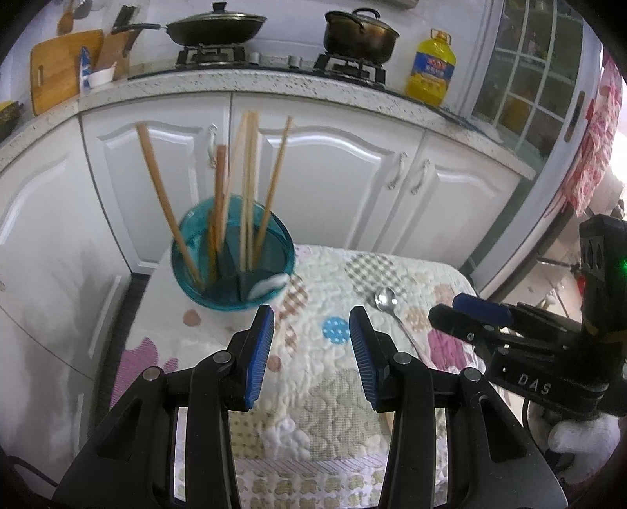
Question: Can you see whether the surface at (280,84) or the surface at (307,345) is farther from the camera? Answer in JSON.
Answer: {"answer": "surface at (280,84)"}

Question: The surface at (362,329) and the surface at (458,175): which of them is farther from the lens? Answer in JSON.
Answer: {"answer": "surface at (458,175)"}

Question: nearer the camera? the surface at (503,191) or the surface at (138,163)
Answer in JSON.
Answer: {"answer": "surface at (138,163)"}

